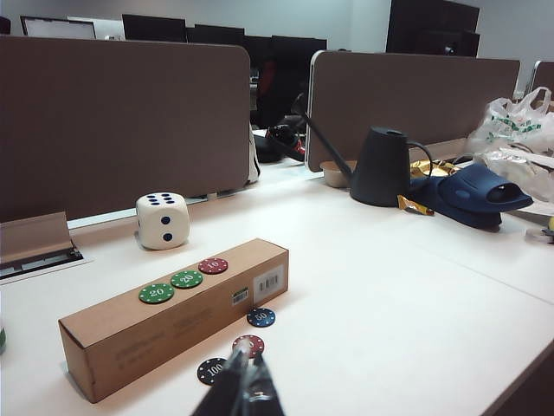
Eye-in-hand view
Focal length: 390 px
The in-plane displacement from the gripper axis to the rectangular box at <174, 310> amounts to 11.6 centimeters left and 23.3 centimeters down.
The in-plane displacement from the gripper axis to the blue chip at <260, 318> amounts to 2.5 centimeters left and 30.2 centimeters down.
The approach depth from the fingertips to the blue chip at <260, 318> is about 32.2 centimeters.
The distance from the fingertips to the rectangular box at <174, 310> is 37.0 centimeters.
